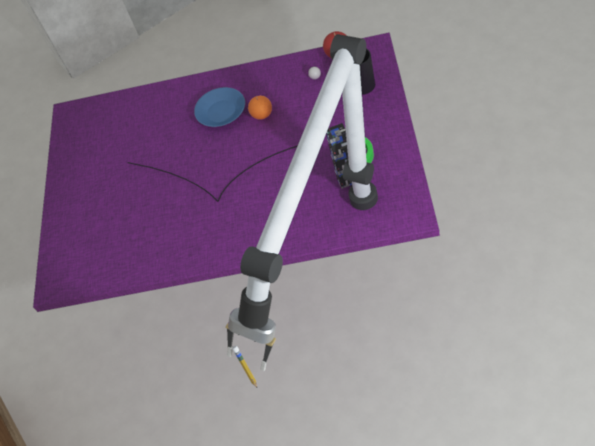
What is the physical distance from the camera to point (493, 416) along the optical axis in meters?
2.380

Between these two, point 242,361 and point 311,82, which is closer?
point 242,361

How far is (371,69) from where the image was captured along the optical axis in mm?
2121

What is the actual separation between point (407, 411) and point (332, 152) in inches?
36.91

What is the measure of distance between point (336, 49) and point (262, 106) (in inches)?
21.63

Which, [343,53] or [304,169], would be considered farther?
[343,53]

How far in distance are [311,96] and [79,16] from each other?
1605 millimetres

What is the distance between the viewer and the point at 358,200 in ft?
6.350

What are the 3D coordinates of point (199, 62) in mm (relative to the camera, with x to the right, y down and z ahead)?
(-419, -690, 3479)

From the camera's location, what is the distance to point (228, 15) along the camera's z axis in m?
3.615

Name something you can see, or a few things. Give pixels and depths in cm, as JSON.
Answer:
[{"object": "pencil", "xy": [245, 366], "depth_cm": 158.0}, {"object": "box", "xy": [338, 151], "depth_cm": 189.6}]

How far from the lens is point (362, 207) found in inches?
76.63

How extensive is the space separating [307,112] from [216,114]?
0.254 metres

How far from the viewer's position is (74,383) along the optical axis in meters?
2.705

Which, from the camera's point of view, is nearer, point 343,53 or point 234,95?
point 343,53

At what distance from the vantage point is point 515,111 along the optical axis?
9.861 ft

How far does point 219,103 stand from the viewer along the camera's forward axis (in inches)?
88.51

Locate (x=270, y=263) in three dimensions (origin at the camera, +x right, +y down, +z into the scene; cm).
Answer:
(-4.7, 7.0, 139.8)
